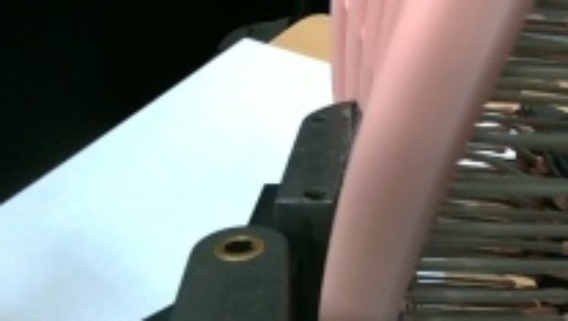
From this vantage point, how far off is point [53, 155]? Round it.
The estimated depth of point [53, 155] from the camera is 131 centimetres.
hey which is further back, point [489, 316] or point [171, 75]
Of the two, point [489, 316] and point [171, 75], the farther is point [171, 75].
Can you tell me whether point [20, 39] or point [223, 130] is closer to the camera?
Of the two, point [20, 39] and point [223, 130], the one nearest the camera is point [223, 130].
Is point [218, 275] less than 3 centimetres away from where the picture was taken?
Nope
